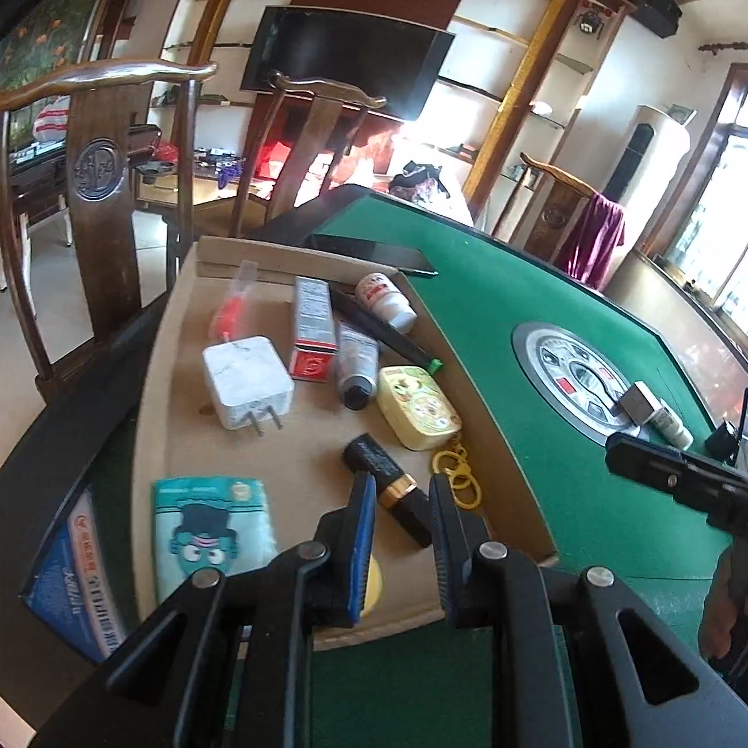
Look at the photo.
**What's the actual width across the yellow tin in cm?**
6.7 cm

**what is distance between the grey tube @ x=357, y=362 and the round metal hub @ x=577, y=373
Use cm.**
30.8 cm

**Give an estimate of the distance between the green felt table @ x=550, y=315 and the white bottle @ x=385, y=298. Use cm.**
33.6 cm

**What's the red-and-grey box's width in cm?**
3.0 cm

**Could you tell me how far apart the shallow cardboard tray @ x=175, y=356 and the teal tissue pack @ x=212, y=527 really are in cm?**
13.0 cm

